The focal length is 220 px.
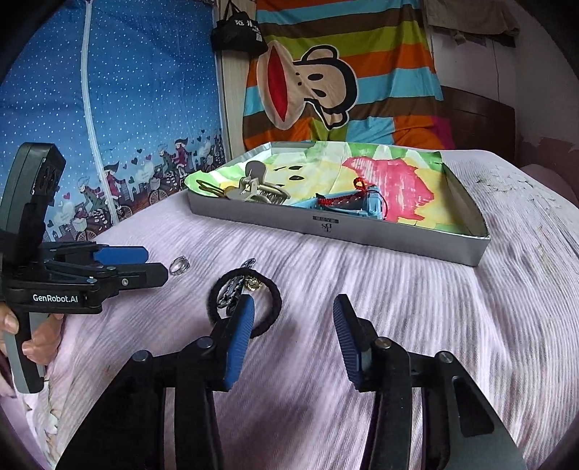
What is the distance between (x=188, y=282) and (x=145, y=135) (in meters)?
0.861

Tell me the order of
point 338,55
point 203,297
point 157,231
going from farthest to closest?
point 338,55 → point 157,231 → point 203,297

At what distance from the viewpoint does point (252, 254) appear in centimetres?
19.4

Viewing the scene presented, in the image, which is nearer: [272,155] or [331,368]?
[331,368]

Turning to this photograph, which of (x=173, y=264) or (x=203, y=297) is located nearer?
(x=203, y=297)

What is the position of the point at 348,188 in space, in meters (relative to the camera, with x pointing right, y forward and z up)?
(0.080, 0.297, 0.078)

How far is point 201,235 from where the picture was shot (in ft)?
0.735

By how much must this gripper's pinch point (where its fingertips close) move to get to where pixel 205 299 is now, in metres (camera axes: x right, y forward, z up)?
(-0.065, 0.025, -0.006)

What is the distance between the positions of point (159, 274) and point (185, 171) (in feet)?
3.055

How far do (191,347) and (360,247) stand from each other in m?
0.158

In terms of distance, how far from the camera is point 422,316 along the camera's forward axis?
0.401 feet

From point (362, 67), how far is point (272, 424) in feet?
5.411

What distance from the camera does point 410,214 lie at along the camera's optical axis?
0.236 m

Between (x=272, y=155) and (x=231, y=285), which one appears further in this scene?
(x=272, y=155)

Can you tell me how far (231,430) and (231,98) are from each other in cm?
148.2

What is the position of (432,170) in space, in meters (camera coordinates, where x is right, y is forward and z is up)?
(0.238, 0.304, 0.123)

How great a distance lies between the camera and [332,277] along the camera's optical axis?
0.164 metres

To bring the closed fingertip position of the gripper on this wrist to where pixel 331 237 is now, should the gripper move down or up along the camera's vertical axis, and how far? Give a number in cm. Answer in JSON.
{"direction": "up", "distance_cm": 4.2}

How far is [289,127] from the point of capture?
116.5 cm

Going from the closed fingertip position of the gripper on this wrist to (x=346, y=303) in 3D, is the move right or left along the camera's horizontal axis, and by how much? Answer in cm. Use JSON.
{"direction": "right", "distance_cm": 2.6}

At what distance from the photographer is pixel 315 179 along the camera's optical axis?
0.327 m

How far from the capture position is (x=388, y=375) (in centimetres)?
5.7

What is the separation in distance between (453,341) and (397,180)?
27.0 centimetres

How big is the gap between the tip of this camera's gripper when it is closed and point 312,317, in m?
0.022

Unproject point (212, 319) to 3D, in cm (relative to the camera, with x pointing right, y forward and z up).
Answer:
(-5.4, 14.1, -5.2)

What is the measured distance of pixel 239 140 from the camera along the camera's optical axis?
1301mm

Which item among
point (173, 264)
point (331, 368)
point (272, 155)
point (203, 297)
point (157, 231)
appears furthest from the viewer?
point (272, 155)
